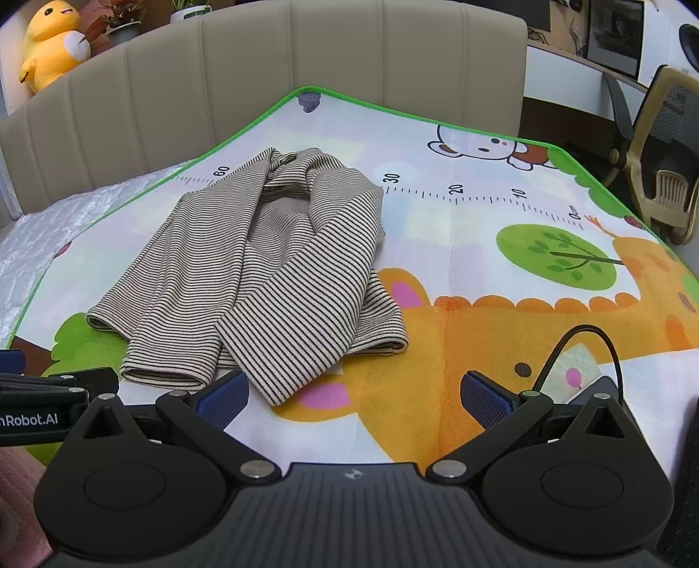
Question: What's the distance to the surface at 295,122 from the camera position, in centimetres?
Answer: 57.4 cm

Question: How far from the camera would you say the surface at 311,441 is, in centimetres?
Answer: 21.0 cm

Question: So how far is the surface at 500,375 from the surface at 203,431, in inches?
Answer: 9.0 in

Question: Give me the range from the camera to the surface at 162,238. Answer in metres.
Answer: 0.367 m

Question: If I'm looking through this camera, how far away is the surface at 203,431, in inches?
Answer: 2.6 in

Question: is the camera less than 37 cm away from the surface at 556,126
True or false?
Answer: False

